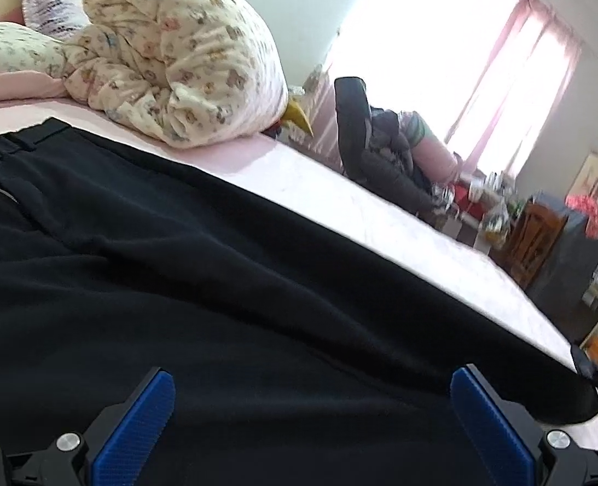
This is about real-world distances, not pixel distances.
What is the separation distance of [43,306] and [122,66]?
1.867ft

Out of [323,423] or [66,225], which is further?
[66,225]

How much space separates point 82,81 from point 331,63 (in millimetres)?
1932

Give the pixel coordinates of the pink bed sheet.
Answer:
(402, 226)

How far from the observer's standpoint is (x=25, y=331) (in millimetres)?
126

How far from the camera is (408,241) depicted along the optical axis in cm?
80.8

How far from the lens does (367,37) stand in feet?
6.51

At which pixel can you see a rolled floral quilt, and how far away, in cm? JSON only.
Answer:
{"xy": [173, 56], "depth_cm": 50.5}

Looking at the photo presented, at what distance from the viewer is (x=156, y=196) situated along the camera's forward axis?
12.66 inches

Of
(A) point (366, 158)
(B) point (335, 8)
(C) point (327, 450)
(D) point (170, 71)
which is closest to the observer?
(C) point (327, 450)

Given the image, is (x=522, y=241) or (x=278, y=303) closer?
(x=278, y=303)

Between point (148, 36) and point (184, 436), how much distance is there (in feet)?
2.14

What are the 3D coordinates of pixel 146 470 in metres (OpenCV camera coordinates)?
(-0.066, 0.093, 0.106)

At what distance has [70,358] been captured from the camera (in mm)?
133

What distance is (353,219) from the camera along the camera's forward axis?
0.72 m

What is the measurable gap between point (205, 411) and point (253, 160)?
2.171 feet

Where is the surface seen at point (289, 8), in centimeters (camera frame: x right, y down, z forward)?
(-8.4, -165.8, 195.3)

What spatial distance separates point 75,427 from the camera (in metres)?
0.10

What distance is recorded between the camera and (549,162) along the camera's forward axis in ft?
7.43
